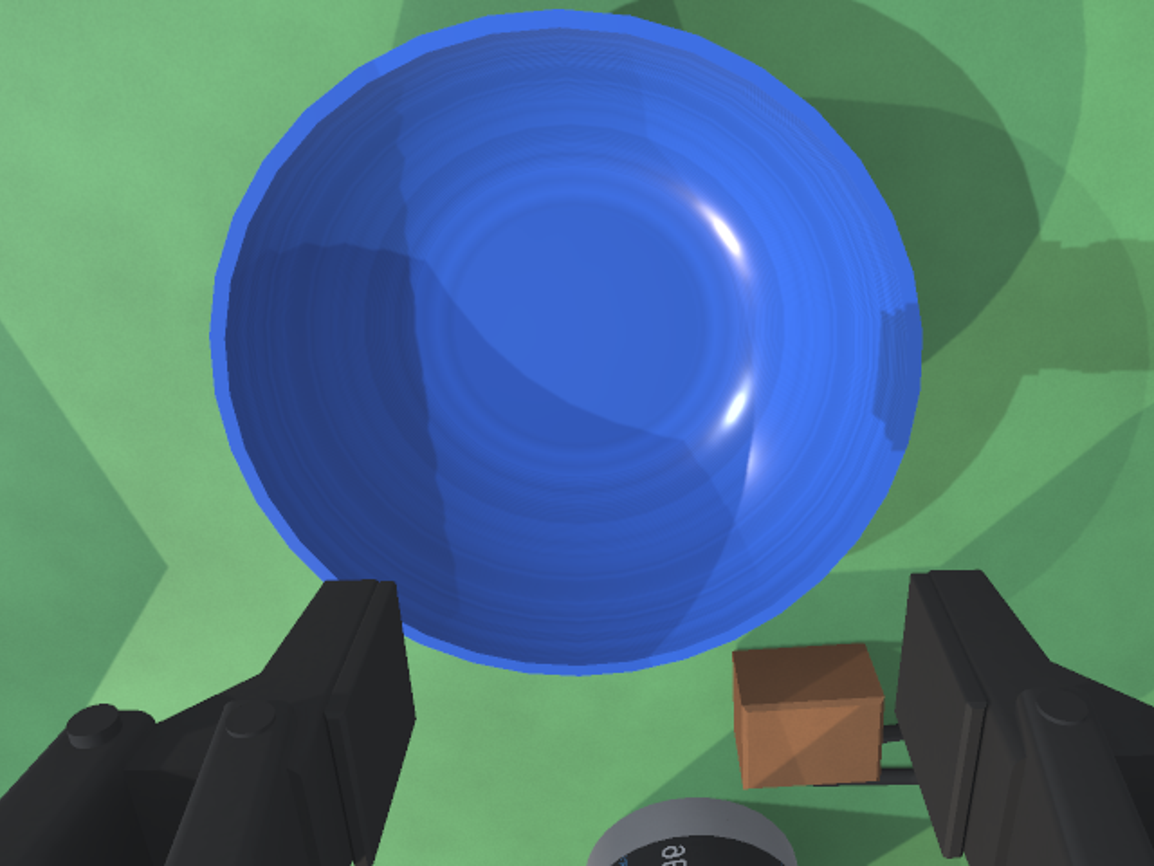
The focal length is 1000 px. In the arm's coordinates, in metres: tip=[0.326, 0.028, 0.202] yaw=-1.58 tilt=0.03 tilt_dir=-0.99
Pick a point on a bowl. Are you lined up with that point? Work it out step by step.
Bowl: pixel (567, 341)
Spot straight below the gripper: (635, 327)
Gap right in the image ≈ -0.016 m
Gap up in the image ≈ -0.003 m
Image right, in the arm's axes = (cos(yaw), sin(yaw)) = (cos(-1.58), sin(-1.58)) = (-0.009, -1.000)
Image up, in the arm's axes = (-sin(yaw), cos(yaw)) = (1.000, -0.009)
Move = gap right * image right + gap up * image up = -0.016 * (-0.009, -1.000) + (-0.003) * (1.000, -0.009) = (-0.003, 0.016) m
Target = tip + move = (0.326, 0.028) + (-0.003, 0.016) = (0.323, 0.044) m
Length of the move = sqrt((-0.003)^2 + 0.016^2) = 0.016 m
Lined up (within 0.02 m)? 0.016 < 0.02, so yes
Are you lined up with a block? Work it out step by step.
Block: pixel (806, 715)
Spot straight below the gripper: (635, 327)
Gap right in the image ≈ 0.043 m
Gap up in the image ≈ -0.101 m
Image right, in the arm's axes = (cos(yaw), sin(yaw)) = (cos(-1.58), sin(-1.58)) = (-0.009, -1.000)
Image up, in the arm's axes = (-sin(yaw), cos(yaw)) = (1.000, -0.009)
Move = gap right * image right + gap up * image up = 0.043 * (-0.009, -1.000) + (-0.101) * (1.000, -0.009) = (-0.101, -0.042) m
Target = tip + move = (0.326, 0.028) + (-0.101, -0.042) = (0.225, -0.014) m
Length of the move = sqrt((-0.101)^2 + (-0.042)^2) = 0.109 m
Lined up (within 0.02 m)? 0.109 >= 0.02, so no
